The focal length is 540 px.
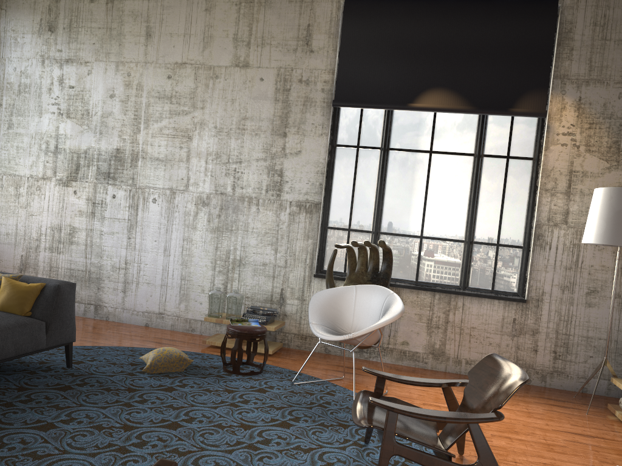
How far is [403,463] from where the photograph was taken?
367 cm

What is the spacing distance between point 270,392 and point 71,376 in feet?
5.83

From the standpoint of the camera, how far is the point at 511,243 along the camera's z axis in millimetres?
6334

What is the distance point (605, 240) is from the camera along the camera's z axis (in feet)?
17.2

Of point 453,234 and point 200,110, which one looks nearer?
point 453,234

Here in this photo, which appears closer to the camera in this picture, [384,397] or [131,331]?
[384,397]

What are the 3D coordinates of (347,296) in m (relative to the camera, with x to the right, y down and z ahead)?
(0.38, 0.47, 5.51)

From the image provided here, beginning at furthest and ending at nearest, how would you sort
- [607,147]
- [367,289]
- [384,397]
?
[607,147] > [367,289] > [384,397]

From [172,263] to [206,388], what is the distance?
2692 mm

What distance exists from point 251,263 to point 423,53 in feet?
10.9

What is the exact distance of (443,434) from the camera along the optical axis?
3579 mm

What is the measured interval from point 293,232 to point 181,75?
8.39 ft

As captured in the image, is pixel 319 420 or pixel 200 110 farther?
pixel 200 110

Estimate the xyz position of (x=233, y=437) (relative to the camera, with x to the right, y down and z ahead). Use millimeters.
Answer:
(-550, 1329, 3825)

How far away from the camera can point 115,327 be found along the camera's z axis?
700 cm

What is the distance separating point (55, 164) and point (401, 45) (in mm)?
4917

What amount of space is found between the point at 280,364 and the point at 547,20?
4889mm

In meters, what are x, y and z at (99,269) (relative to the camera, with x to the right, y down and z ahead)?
(-2.90, 0.26, 7.38)

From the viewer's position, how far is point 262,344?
6513 millimetres

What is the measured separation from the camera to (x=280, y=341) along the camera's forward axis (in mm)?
6849

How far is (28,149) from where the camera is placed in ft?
24.9

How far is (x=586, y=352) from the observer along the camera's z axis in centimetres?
608

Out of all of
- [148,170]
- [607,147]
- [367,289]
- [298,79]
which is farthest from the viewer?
[148,170]
